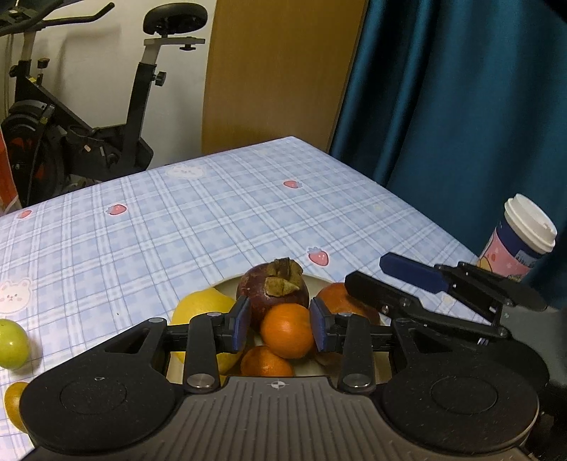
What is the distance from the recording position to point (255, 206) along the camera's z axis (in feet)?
1.15

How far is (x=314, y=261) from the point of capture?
29.2cm

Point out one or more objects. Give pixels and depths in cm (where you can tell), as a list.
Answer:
- checked tablecloth (213,220): 31.7 cm
- green fruit (12,344)
- dark mangosteen (273,289): 18.3 cm
- lemon (200,310)
- blue curtain (461,106): 32.6 cm
- lidded paper cup (521,241)

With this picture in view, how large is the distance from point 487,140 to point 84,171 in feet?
4.11

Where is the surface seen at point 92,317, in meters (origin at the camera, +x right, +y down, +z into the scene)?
(-0.172, 0.071, 0.190)

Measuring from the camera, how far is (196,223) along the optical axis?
30.7 cm

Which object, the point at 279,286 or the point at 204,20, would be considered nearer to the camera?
the point at 279,286

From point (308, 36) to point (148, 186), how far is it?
0.43 metres

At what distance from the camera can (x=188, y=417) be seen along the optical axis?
0.05m

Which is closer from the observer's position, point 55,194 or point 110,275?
point 110,275

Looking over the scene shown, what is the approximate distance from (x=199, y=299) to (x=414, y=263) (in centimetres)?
15.7

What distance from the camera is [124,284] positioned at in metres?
0.23

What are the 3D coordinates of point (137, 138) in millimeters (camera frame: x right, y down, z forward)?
(-507, -359, 793)

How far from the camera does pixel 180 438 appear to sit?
40 millimetres

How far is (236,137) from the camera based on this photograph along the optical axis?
0.57 meters

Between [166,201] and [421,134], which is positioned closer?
[166,201]

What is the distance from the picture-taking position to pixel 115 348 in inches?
2.72

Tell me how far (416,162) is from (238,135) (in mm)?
387
